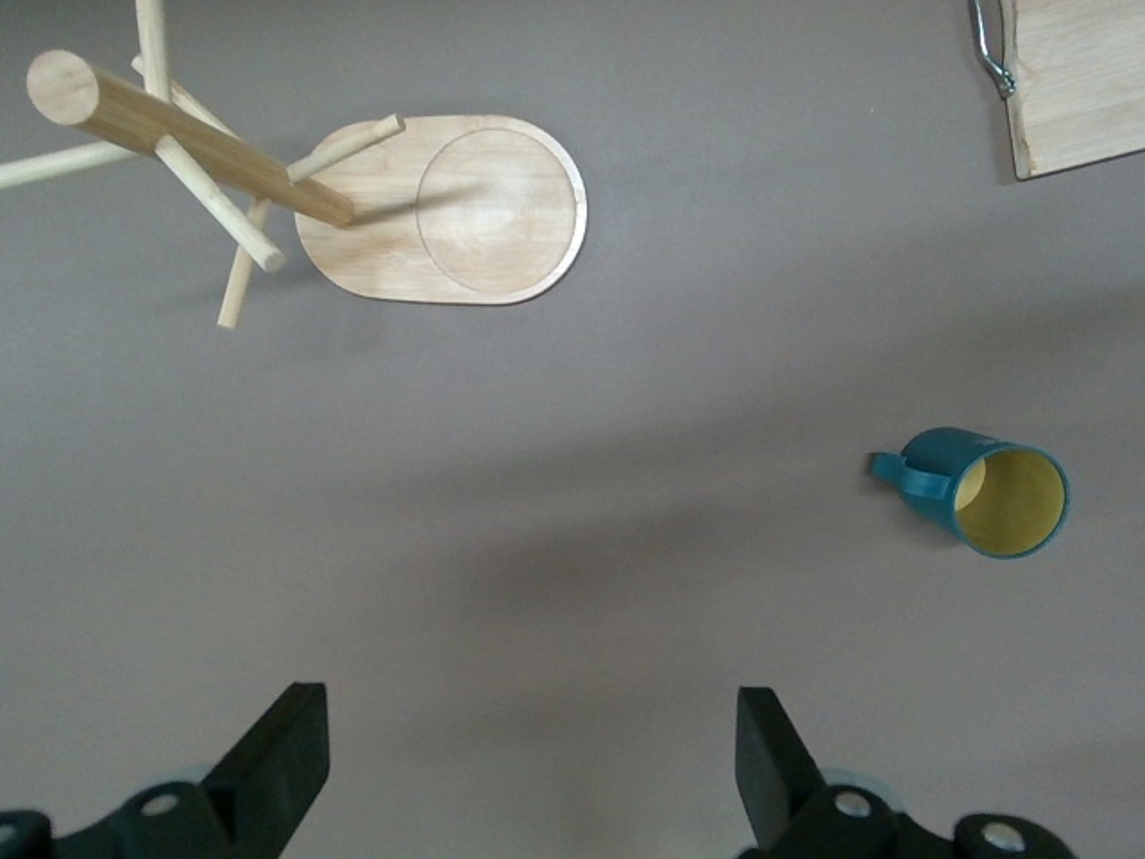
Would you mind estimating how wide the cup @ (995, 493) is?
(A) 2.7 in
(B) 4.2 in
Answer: (A)
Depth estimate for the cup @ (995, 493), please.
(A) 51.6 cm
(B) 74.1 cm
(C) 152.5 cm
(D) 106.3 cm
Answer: (A)
